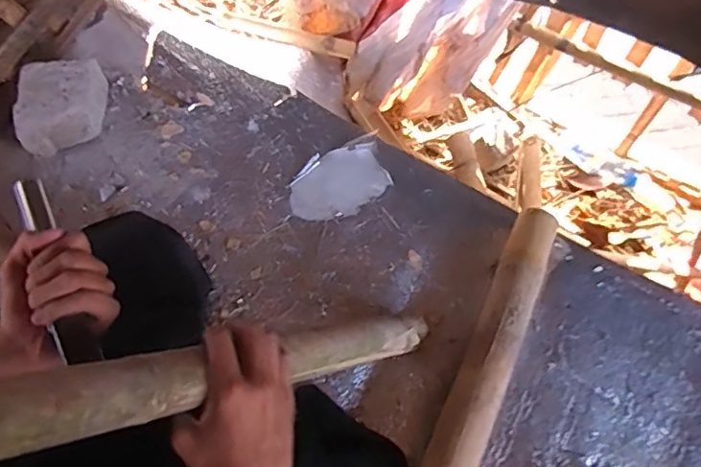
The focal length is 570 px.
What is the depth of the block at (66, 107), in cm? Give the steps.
Edge pixels: (51, 61), (51, 157)
True size ≈ 14.9 cm
Size in the image = 157 - 61 = 96 px
Distance from the camera = focal length * true size / size in the image = 570 * 14.9 / 96 = 88.5 cm
